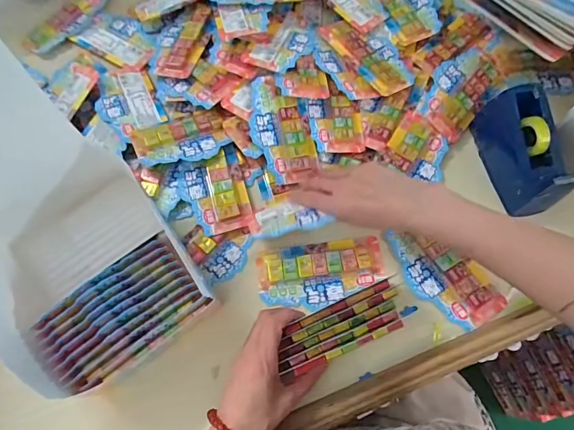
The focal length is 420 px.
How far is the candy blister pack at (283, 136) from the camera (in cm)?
52.5
